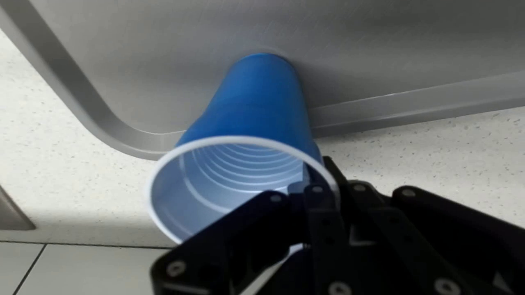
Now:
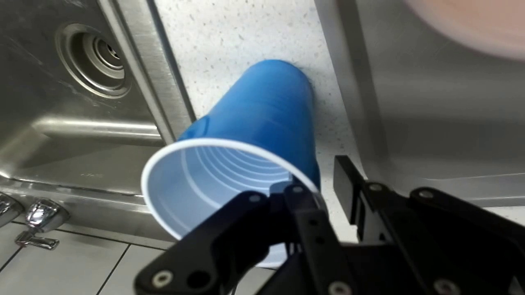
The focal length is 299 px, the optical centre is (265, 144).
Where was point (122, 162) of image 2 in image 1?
out of view
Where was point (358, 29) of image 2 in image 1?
out of view
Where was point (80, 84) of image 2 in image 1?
out of view
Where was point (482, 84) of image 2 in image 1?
[146, 36]
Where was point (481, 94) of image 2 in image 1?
[150, 46]
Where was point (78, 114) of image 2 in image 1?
out of view
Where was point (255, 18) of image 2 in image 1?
out of view
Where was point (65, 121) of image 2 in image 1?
out of view
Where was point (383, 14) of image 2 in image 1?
out of view
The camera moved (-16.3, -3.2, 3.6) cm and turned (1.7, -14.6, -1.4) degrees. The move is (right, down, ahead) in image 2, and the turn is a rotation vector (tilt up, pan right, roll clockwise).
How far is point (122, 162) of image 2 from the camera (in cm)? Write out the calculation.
Match in image 1: out of view, so can't triangulate
Depth by eye ~ 45.7 cm
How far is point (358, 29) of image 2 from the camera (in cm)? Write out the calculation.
Match in image 1: out of view, so can't triangulate
Depth by eye ~ 18.4 cm
